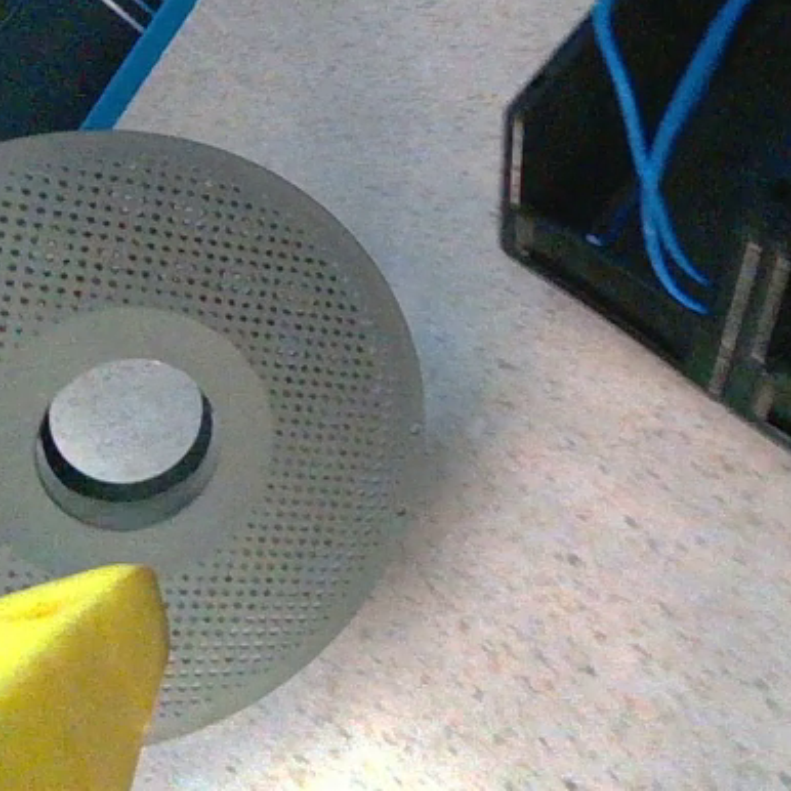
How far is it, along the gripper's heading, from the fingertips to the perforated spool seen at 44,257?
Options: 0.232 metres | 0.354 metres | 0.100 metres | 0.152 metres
0.152 metres
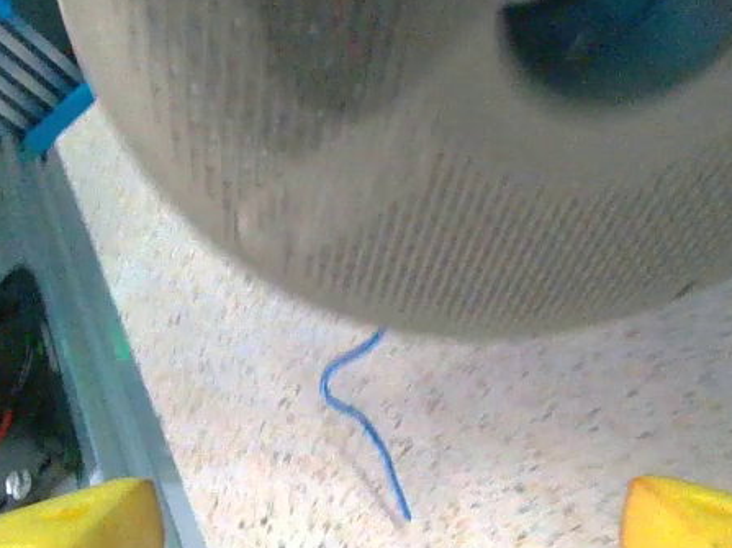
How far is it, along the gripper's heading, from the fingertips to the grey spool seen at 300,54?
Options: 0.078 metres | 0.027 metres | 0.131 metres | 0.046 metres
0.046 metres
